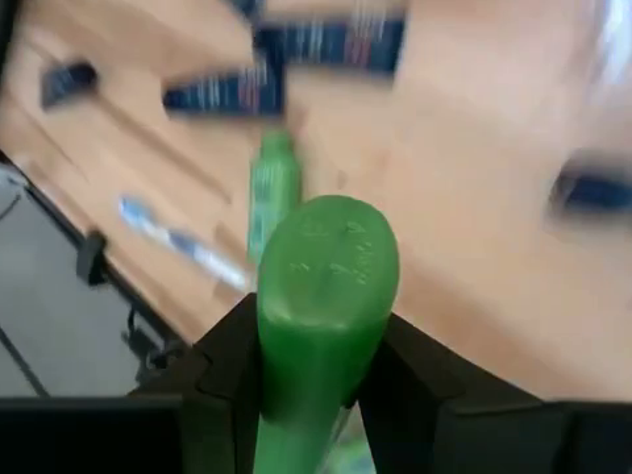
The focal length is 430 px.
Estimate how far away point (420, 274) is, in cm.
28.5
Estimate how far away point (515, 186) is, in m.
0.25
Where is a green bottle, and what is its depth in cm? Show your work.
Pixel: (328, 274)
Opposite edges: (259, 334), (382, 335)
Apparent span = √((382 - 259)² + (335 - 334)²) = 123 px
Physical span ≈ 2.2 cm
Depth = focal length × physical span / apparent span = 430 × 2.2 / 123 = 7.7 cm
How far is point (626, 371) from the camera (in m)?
0.23
